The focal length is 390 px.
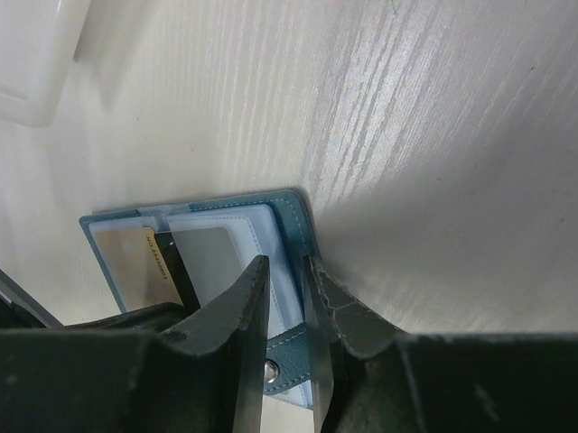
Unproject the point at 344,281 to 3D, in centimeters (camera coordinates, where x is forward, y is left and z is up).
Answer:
(15.0, -2.1, -2.5)

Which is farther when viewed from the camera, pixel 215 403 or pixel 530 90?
pixel 530 90

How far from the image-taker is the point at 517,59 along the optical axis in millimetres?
95

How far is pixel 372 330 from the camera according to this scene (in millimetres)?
77

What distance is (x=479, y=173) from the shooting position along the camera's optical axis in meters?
0.109

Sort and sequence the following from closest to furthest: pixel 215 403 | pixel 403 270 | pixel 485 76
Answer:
pixel 215 403, pixel 485 76, pixel 403 270

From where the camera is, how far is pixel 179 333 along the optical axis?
7.6 centimetres

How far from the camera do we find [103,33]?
0.557 ft

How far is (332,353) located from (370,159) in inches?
3.05

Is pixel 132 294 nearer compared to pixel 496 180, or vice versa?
pixel 496 180

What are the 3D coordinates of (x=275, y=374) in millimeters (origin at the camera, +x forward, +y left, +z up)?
(149, 5, -61)

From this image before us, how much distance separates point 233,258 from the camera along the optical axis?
0.168 m

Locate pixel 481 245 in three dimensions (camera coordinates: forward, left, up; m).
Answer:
(0.117, -0.058, -0.009)

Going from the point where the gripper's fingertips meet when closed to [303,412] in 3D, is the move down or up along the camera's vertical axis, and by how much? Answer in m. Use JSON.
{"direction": "down", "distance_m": 0.081}

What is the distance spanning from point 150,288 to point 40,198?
0.121 meters

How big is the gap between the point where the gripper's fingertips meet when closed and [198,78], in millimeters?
78

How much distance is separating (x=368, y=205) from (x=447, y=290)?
38 mm

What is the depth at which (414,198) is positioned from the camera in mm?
122

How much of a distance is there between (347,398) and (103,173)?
197 millimetres

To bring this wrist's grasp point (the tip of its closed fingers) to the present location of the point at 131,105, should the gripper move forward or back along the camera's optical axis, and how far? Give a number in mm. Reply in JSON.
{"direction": "forward", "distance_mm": 28}

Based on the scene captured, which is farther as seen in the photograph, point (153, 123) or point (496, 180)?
point (153, 123)

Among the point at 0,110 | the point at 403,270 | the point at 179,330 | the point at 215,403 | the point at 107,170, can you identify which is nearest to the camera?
the point at 215,403

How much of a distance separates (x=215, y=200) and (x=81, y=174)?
108 mm

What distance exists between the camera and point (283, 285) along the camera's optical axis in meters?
0.158

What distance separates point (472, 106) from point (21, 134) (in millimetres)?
262

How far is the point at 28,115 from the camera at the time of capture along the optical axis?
0.534 ft

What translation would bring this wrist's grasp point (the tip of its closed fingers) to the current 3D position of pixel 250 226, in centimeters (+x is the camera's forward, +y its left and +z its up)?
(0.7, 1.4, 1.3)
